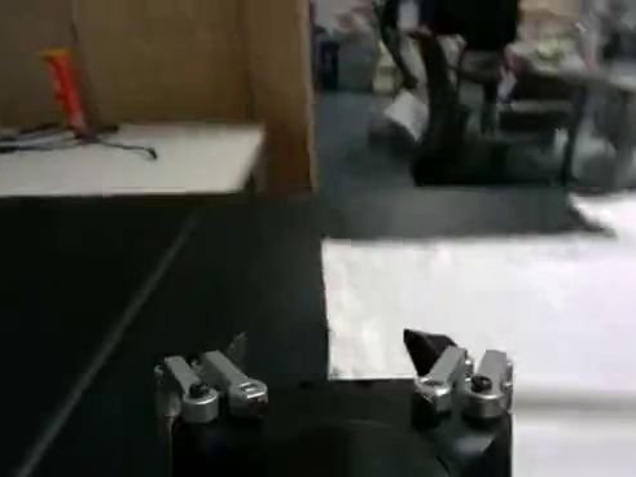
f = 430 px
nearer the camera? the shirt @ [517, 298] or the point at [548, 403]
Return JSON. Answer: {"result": "point at [548, 403]"}
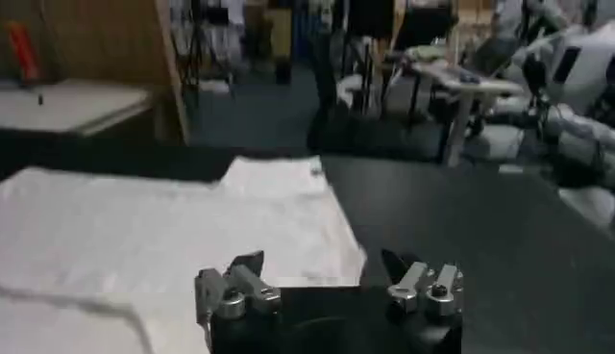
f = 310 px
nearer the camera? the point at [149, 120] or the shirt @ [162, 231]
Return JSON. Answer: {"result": "shirt @ [162, 231]"}
